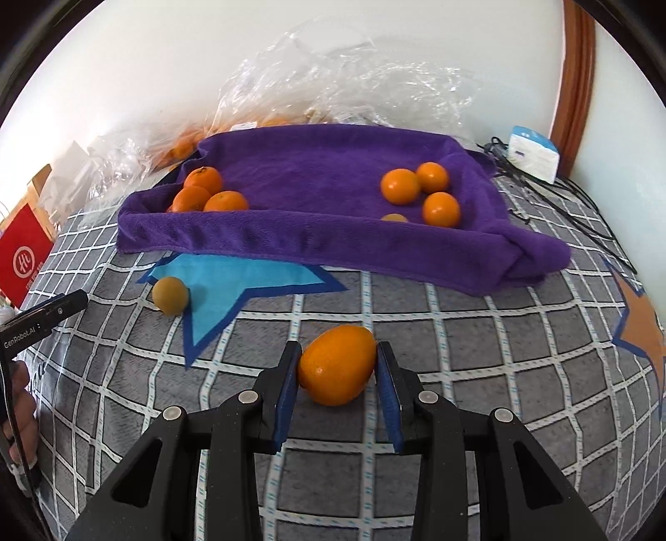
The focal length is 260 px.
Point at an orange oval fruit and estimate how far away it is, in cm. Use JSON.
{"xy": [336, 367], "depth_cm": 9.9}
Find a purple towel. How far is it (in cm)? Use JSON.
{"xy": [308, 183], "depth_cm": 24.0}
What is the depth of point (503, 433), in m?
0.055
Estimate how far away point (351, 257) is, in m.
0.167
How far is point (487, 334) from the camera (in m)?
0.135
